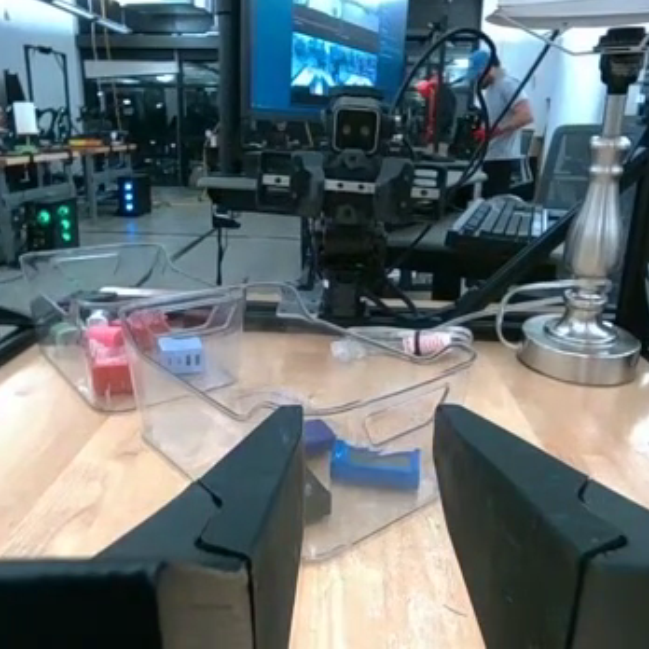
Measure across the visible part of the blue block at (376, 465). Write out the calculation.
Real size: about 6.5 cm
Edges: (330, 460), (417, 471)
Size in the image = sqrt((417 - 330)^2 + (471 - 460)^2) = 88 px
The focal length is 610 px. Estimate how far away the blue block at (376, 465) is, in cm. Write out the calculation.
Depth = focal length * real size / size in the image = 610 * 6.5 / 88 = 45.1 cm
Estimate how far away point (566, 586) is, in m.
0.062
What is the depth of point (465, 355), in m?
0.695
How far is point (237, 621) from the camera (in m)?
0.056
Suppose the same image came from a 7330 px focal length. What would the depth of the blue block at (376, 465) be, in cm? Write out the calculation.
Depth = focal length * real size / size in the image = 7330 * 6.5 / 88 = 541.4 cm
